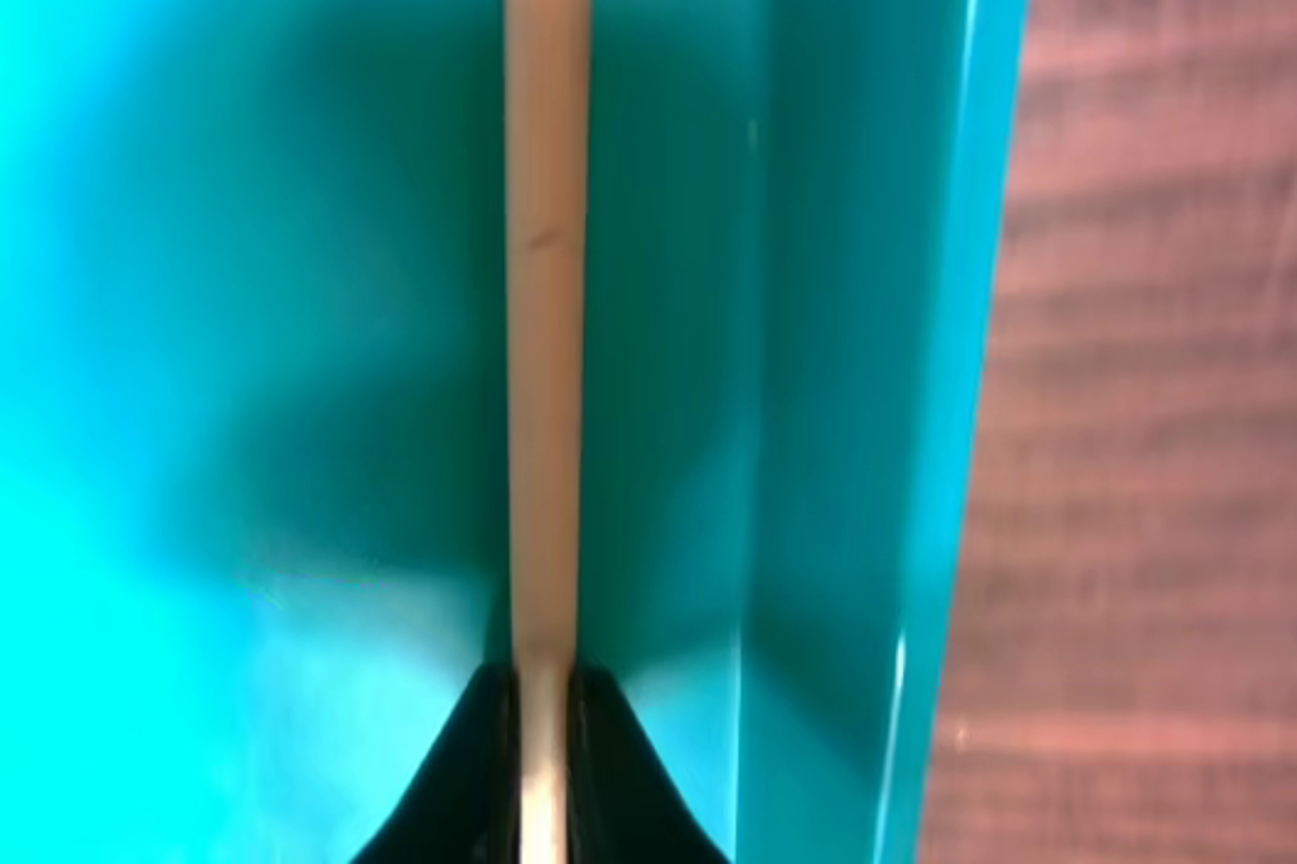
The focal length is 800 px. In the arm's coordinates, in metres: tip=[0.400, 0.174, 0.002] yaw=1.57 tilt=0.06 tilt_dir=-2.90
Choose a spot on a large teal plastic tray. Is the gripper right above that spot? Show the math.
Large teal plastic tray: pixel (134, 518)
Going straight down, the gripper lands at: (538, 672)
Error right in the image ≈ -0.049 m
Error up in the image ≈ 0.021 m
Image right, in the arm's axes = (cos(yaw), sin(yaw)) = (cos(1.57), sin(1.57)) = (0.001, 1.000)
Image up, in the arm's axes = (-sin(yaw), cos(yaw)) = (-1.000, 0.001)
Move = error right × image right + error up × image up = -0.049 × (0.001, 1.000) + 0.021 × (-1.000, 0.001) = (-0.021, -0.049) m
Goal = tip + move = (0.400, 0.174) + (-0.021, -0.049) = (0.379, 0.125) m
Distance to move = √((-0.021)² + (-0.049)²) = 0.053 m
Lined up (within 0.02 m)? 0.053 ≥ 0.02, so no
